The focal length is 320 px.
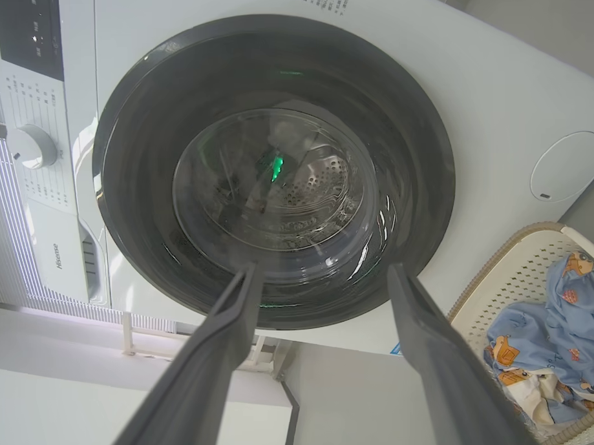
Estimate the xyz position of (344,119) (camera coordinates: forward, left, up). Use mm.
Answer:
(371, -56, 121)

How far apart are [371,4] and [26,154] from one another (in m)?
0.45

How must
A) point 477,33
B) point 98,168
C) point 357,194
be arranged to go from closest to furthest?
point 477,33 → point 98,168 → point 357,194

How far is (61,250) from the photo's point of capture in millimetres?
508

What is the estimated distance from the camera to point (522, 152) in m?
0.40

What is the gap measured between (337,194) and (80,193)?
14.30 inches

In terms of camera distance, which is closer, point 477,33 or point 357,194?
point 477,33

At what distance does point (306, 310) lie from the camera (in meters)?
0.54

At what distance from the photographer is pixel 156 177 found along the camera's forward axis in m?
0.43

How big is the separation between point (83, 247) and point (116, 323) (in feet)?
5.42

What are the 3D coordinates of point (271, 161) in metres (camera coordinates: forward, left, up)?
(0.461, 0.037, 0.087)

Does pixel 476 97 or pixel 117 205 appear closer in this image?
pixel 476 97

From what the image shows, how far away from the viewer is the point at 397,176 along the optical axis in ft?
1.33

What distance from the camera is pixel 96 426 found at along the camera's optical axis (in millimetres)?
1528

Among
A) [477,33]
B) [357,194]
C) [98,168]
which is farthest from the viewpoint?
[357,194]

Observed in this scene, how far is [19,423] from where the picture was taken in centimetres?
148.3

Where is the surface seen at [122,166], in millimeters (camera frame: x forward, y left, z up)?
(398, 213, 68)

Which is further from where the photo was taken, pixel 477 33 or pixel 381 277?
pixel 381 277

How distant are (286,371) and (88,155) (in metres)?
1.89

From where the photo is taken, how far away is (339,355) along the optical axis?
1263 mm

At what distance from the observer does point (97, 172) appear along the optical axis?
1.323 ft

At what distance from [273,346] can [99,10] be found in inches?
80.15

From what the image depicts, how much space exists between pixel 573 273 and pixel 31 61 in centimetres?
66.7
